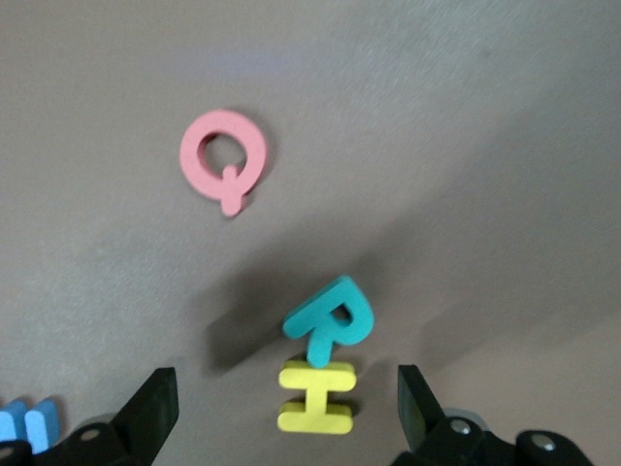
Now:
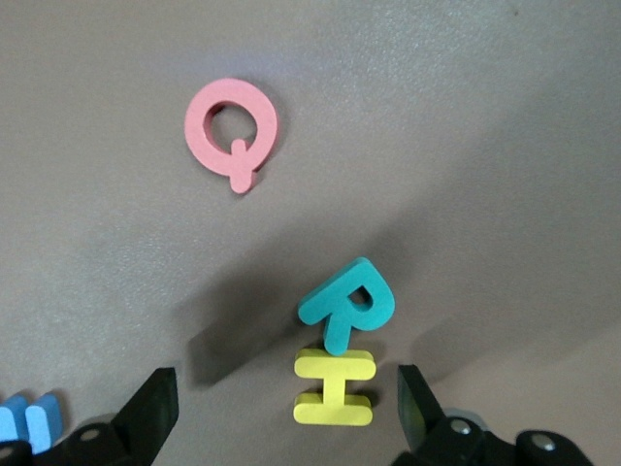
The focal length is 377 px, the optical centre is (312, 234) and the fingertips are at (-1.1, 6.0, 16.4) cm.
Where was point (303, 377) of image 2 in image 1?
[287, 387]
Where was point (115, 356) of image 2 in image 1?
[111, 365]
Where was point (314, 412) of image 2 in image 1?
[297, 420]
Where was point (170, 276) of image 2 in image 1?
[164, 290]
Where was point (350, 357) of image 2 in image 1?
[332, 370]
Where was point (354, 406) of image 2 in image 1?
[335, 415]
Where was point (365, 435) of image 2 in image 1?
[345, 442]
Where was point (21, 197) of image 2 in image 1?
[26, 214]
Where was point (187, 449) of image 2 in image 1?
[177, 454]
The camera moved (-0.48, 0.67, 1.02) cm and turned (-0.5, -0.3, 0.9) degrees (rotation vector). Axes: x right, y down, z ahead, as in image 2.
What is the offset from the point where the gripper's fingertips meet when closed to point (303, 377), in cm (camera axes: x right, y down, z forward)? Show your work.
In image 1: (287, 387)
Lens distortion: small, but the point shifts too little to triangulate reliably
Estimated depth ~ 14.7 cm
Right of the camera = (x - centre x) * depth / focal length = (303 - 312) * 14.7 / 377 = -0.4 cm
Down from the camera = (y - centre y) * depth / focal length = (377 - 234) * 14.7 / 377 = 5.6 cm
Offset = (right, down, depth) - fingertips = (-0.4, 5.6, 14.7) - (-1.1, 6.0, 16.4) = (0.7, -0.4, -1.7) cm
Between the fingers? yes
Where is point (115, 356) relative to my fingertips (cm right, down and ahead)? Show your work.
In image 1: (111, 365)
Lens distortion: small
Corrected for the turn = (111, 365) rotated by (0.5, 0.3, -0.9) degrees = (116, 364)
Parallax in y = 364 - 356 = 8 px, too small to triangulate
Estimated depth ~ 15.6 cm
Right of the camera = (x - centre x) * depth / focal length = (115 - 312) * 15.6 / 377 = -8.2 cm
Down from the camera = (y - centre y) * depth / focal length = (356 - 234) * 15.6 / 377 = 5.0 cm
Offset = (right, down, depth) - fingertips = (-8.2, 5.0, 15.6) - (-1.1, 6.0, 16.4) = (-7.1, -1.0, -0.8) cm
Between the fingers? no
